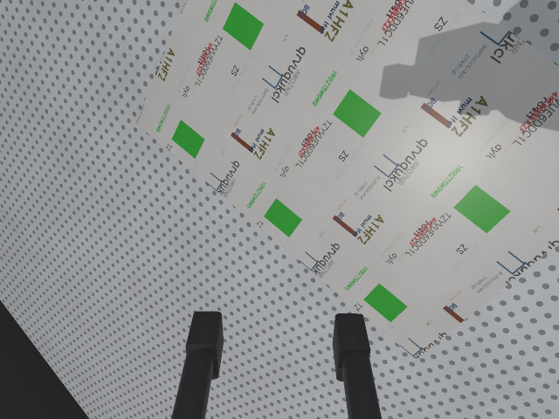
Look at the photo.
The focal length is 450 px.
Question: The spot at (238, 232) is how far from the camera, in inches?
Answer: about 14.9 in

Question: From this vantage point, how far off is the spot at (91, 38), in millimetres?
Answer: about 377 mm

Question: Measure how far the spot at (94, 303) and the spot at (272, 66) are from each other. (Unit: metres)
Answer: about 0.336 m

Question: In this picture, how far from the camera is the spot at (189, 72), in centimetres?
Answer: about 34.7 cm

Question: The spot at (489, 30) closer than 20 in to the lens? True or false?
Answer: true

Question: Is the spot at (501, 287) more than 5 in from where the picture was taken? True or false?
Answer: true

